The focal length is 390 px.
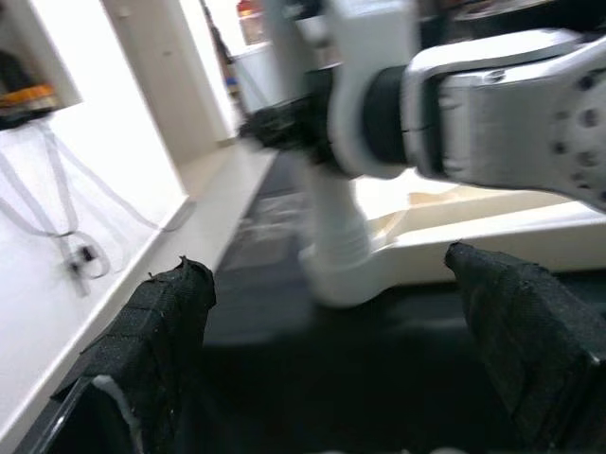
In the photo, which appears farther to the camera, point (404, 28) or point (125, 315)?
point (404, 28)

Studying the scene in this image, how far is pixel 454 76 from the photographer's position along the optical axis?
0.143m

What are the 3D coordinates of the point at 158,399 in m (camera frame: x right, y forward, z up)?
(-0.027, 0.070, -0.032)

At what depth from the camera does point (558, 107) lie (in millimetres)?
127

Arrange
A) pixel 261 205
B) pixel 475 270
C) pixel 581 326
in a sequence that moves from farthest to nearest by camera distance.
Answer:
pixel 261 205
pixel 475 270
pixel 581 326

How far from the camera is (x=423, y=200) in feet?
1.078

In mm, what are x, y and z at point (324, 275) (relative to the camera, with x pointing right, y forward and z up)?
(14, 282, -37)

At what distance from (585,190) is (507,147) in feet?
0.099

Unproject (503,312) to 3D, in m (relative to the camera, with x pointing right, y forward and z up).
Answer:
(0.041, 0.078, -0.018)

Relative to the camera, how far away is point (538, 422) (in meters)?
0.068

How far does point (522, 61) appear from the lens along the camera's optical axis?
0.433ft

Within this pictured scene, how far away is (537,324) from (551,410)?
14 mm

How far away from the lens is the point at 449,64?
14.4cm

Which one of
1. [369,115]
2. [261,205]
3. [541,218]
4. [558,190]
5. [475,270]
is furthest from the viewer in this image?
[261,205]

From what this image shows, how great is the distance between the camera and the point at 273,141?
0.205 meters

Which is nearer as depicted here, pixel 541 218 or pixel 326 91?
pixel 326 91

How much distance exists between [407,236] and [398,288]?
4.2cm

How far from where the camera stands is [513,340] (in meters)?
0.075

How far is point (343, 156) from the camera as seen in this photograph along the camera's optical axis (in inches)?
7.44

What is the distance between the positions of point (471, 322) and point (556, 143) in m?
0.082

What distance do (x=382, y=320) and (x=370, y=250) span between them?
5.1 cm

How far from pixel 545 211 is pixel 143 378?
0.948 feet

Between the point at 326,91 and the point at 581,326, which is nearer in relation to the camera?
the point at 581,326
